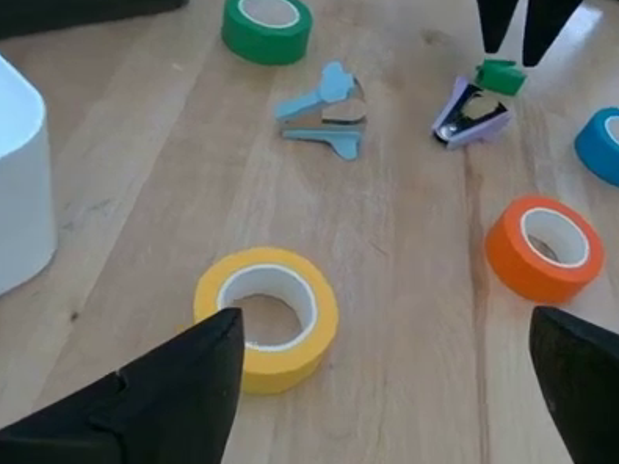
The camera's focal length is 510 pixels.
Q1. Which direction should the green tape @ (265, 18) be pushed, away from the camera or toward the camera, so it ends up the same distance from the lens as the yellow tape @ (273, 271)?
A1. toward the camera

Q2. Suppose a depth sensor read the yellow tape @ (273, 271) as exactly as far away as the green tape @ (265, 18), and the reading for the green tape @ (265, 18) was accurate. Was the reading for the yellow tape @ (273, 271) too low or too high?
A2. too high

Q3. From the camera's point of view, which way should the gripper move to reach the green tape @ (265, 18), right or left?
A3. left

